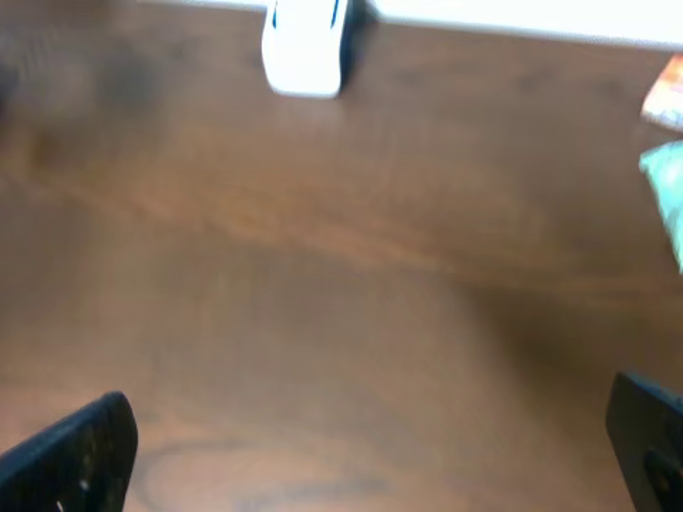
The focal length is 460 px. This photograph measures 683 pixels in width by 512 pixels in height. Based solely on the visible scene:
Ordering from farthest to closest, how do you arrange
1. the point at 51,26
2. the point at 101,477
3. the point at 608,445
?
the point at 51,26
the point at 608,445
the point at 101,477

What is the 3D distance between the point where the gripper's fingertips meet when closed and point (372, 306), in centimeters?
32.0

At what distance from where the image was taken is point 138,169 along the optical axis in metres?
0.524

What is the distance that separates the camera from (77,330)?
442mm

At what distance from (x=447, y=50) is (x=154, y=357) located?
0.469m

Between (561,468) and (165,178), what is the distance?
0.466m

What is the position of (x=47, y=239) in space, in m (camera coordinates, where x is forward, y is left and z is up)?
(0.496, 0.309, 0.017)

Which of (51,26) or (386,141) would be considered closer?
(386,141)

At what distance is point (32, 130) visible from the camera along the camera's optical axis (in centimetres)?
57.6

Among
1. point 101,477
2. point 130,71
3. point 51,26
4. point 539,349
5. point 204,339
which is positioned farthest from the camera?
point 51,26

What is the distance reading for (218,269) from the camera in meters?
0.452

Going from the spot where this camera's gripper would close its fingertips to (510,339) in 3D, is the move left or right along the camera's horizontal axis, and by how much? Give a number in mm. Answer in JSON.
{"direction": "right", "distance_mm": 139}

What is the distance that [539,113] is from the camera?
0.490m

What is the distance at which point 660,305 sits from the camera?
1.245 feet

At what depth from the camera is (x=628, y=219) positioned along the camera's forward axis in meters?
0.419

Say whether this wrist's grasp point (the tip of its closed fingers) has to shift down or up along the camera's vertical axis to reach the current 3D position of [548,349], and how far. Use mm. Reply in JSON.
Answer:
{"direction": "down", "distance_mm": 43}

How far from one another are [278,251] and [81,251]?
20.8 cm

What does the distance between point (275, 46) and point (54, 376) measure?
0.392 metres

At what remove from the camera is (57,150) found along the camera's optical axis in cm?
55.5

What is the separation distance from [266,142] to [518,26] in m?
0.339

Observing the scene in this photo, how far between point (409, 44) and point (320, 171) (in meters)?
0.214

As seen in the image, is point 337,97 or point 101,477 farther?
point 337,97

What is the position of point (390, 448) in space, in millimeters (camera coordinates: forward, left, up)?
(358, -39, -150)

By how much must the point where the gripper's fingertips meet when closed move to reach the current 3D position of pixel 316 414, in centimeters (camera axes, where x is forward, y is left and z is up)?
(28.3, 2.4, -9.5)

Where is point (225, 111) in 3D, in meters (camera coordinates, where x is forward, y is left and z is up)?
(0.549, 0.136, 0.171)

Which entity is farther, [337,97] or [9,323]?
[337,97]

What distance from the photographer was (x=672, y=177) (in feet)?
1.327
